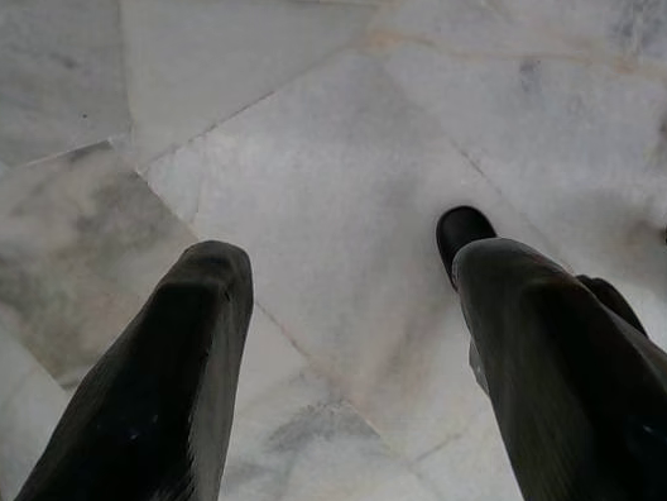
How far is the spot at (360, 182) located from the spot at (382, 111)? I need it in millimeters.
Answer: About 93 mm
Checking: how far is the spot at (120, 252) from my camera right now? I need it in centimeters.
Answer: About 70.5 cm
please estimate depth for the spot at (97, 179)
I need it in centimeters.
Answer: About 69.5 cm
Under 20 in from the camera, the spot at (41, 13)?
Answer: No
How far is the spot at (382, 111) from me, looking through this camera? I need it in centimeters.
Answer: About 64.3 cm
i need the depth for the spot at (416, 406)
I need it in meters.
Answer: About 0.684 m
